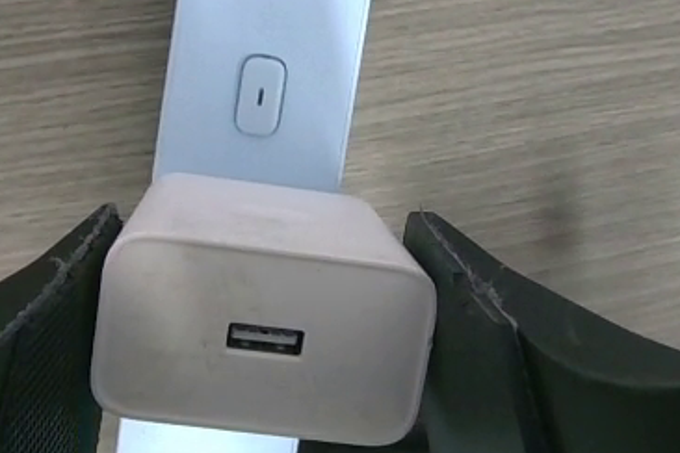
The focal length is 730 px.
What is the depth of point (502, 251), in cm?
24.2
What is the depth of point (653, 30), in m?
0.238
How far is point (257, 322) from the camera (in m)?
0.111
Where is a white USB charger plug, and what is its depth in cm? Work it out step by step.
Position in the image: (268, 309)
Endpoints: (103, 289), (431, 330)
Size in the image = sqrt((431 - 103)**2 + (330 - 289)**2) = 331 px
True size ~ 5.0 cm
Distance from the camera = focal length * true size / size in the image = 730 * 5.0 / 331 = 11.0 cm
